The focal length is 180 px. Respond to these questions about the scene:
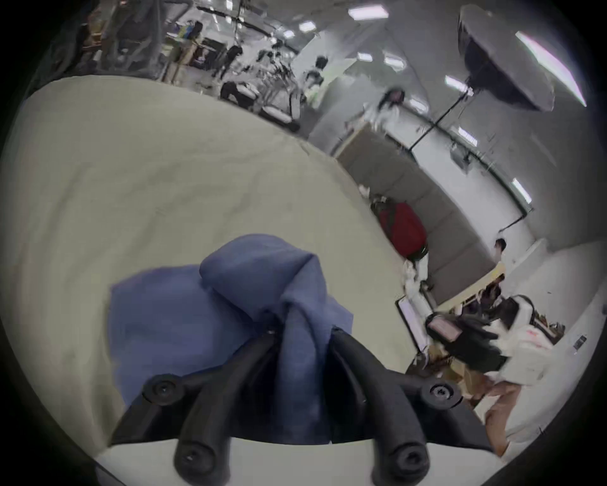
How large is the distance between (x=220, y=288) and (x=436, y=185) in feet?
3.24

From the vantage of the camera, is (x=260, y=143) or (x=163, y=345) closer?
(x=163, y=345)

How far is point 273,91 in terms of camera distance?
8.934 ft

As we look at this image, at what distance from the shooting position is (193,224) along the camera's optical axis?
193mm

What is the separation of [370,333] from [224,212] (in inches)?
12.38

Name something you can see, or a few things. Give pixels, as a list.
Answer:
- shirt (297, 378)

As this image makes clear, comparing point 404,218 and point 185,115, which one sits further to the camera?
point 404,218

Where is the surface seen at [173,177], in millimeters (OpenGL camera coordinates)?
(-195, 99, -212)

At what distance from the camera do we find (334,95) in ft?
8.12

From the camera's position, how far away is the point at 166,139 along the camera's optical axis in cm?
24.6

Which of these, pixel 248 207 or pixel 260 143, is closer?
pixel 248 207

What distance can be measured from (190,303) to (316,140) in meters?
3.38

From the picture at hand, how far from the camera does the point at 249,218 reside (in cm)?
26.7

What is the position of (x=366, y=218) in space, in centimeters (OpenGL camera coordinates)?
(25.1, 10.1, -69.7)

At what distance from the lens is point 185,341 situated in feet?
0.33

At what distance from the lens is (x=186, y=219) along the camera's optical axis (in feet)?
0.63

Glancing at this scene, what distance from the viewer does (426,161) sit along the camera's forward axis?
5038 millimetres

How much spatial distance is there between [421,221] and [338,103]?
2.77 metres
